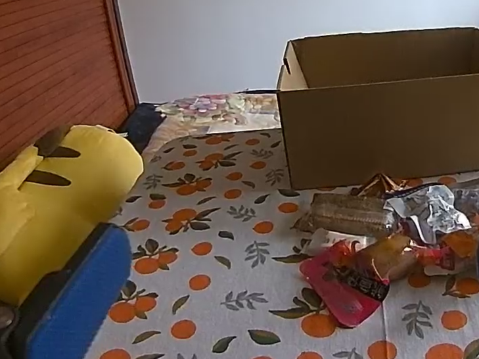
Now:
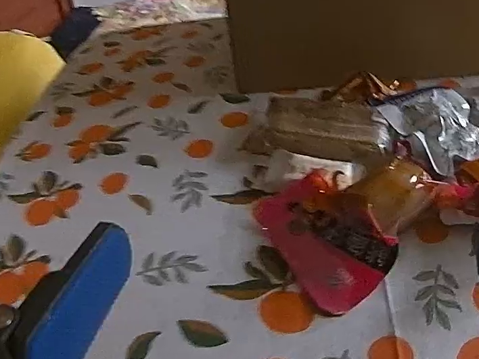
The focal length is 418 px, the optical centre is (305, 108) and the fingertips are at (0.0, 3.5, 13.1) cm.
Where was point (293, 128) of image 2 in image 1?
[329, 214]
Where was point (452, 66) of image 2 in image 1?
[450, 166]
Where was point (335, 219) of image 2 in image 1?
[352, 270]
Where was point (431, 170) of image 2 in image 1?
[419, 239]
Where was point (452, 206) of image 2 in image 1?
[432, 263]
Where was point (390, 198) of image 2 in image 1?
[386, 256]
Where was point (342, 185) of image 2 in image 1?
[357, 249]
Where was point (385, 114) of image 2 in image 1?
[393, 204]
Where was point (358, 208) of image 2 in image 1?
[366, 263]
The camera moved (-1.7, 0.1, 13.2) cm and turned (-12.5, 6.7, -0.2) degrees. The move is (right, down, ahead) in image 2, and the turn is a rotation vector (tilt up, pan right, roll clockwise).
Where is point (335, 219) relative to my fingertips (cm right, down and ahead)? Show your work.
In image 1: (352, 270)
Lens distortion: too large to triangulate
Depth by eye ≈ 21.4 cm
Right of the camera = (x − centre x) × depth / focal length = (335 − 305) × 21.4 / 418 = 1.5 cm
Down from the camera = (y − centre y) × depth / focal length = (219 − 108) × 21.4 / 418 = 5.7 cm
From the fingertips = (right, down, depth) − fingertips = (1.5, 5.7, 21.4) − (0.0, 3.5, 13.1) = (1.5, 2.2, 8.3) cm
If I closed now, would that point be between the fingertips? no
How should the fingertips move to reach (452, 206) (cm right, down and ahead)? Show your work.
In image 1: (432, 263)
Lens distortion: noticeable, but triangulation still works here
With the camera's turn undone = (432, 263) rotated by (12.5, -6.7, 0.2) degrees = (375, 163)
Shift in x = 375 − 452 = -77 px
Pixels from centre = 375 − 305 = 70 px
Depth = (focal length × move right − pixels from centre × move ahead) / shift = (418 × (-1.7) − 70 × 13.2) / (-77) = (-710.6 − 924) / (-77) = -1634.6 / (-77) = 21.2 cm
Right of the camera ≈ 8.0 cm
Down from the camera ≈ 5.3 cm
From the fingertips = (right, down, depth) − fingertips = (8.0, 5.3, 21.2) − (0.0, 3.5, 13.1) = (8.0, 1.8, 8.1) cm
If I closed now, would that point be between the fingertips? no
